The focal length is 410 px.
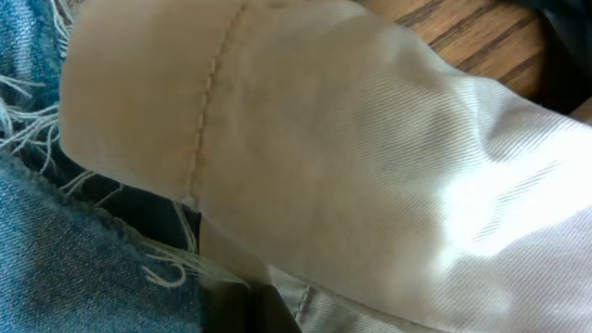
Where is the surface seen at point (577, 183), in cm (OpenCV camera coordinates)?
(4.8, 0.3, 7.5)

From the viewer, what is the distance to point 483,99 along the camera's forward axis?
71 mm

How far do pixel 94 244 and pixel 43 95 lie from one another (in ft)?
0.125

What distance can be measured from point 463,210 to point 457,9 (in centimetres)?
5.9

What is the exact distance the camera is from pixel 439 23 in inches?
4.12

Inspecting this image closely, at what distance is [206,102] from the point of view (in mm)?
70

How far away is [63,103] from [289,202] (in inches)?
1.80

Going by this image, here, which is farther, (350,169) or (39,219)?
(39,219)

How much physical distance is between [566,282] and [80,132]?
3.53 inches

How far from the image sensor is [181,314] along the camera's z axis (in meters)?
0.105

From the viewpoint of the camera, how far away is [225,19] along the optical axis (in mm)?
69

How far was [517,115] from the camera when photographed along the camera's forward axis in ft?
0.234

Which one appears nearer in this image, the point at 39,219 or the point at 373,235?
the point at 373,235

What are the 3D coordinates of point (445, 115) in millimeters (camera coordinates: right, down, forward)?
(24, -8, 68)

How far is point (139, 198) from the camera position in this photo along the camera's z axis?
0.316 ft

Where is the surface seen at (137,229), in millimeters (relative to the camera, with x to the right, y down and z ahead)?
(-40, 16, 99)

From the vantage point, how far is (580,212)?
7.8cm

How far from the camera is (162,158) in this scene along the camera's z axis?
2.81 inches

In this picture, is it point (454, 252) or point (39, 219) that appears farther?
point (39, 219)

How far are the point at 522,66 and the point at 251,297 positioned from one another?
0.091m

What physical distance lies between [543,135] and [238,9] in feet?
0.179
